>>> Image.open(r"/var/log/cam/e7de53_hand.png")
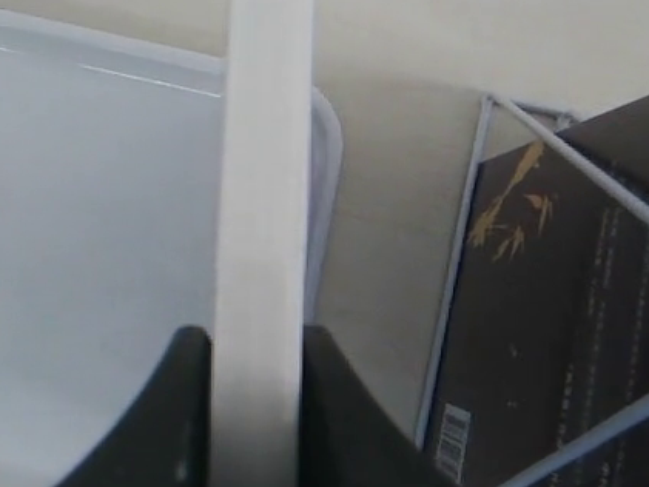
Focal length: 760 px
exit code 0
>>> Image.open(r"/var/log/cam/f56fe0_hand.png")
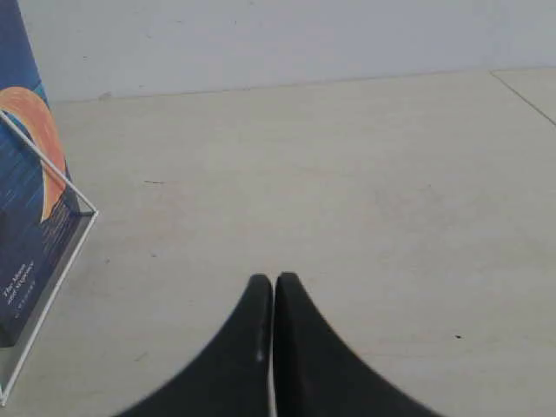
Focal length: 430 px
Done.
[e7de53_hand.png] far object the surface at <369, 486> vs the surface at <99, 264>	surface at <99, 264>
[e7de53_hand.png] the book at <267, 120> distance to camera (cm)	9
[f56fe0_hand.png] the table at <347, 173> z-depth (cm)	47
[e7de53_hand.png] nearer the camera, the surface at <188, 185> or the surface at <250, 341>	surface at <250, 341>
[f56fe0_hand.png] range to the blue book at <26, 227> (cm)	33
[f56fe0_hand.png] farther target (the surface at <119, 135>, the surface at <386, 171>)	surface at <119, 135>
